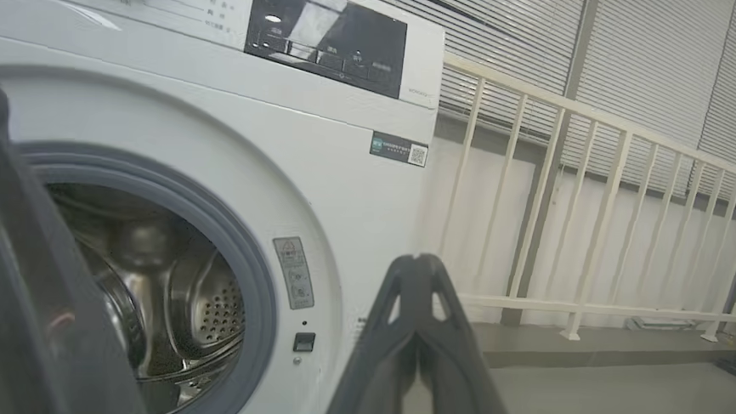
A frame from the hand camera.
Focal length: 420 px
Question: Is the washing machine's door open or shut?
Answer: It's open.

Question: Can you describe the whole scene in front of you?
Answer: A white front-loading washing machine fills the left side, with a metal drum and a dark display panel near the top. To the right, a pale railing runs in front of a white wall and windows covered by horizontal blinds. My dark gripper reaches in from the bottom edge, and the whole view is tilted.

Question: how far is it the white railing located at 608,174 to the point at 576,263
Answer: approximately 32.9 centimeters

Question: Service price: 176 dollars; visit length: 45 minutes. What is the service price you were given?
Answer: 176 dollars

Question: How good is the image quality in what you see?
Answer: The picture is bright enough to make things out, but it is a bit soft and the small text is hard to read.

Question: depth of the point at 133,53
Answer: approximately 34.6 centimeters

